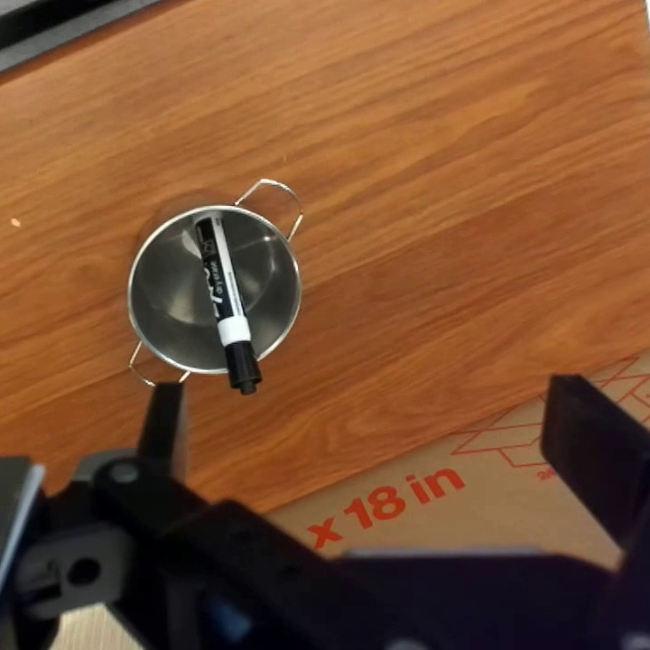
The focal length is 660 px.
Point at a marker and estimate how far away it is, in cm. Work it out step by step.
Pixel: (207, 227)
Endpoints: (205, 216), (249, 394)
Size in the image = sqrt((249 - 205)**2 + (394 - 216)**2) = 183 px
Physical size ~ 10.8 cm
Depth = focal length * physical size / size in the image = 660 * 10.8 / 183 = 39.0 cm
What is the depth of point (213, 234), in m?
0.389
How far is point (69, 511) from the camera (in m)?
0.111
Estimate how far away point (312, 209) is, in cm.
42.9
